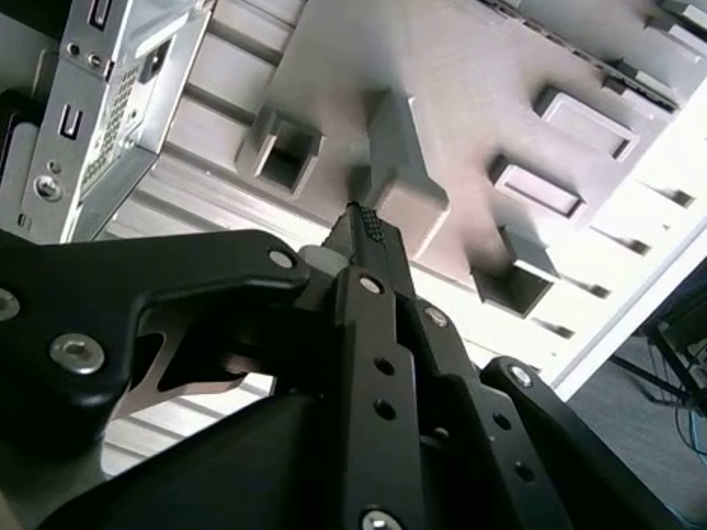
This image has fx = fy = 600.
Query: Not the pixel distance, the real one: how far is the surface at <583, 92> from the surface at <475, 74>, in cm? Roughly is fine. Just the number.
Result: 6
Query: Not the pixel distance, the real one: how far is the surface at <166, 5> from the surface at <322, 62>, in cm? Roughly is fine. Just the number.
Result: 14
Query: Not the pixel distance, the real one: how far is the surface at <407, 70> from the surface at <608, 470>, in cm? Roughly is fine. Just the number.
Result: 28
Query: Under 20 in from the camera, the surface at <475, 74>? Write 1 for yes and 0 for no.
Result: 1
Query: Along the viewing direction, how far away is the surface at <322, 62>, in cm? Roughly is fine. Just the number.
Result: 34
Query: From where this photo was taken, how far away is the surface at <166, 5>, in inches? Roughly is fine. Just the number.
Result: 8
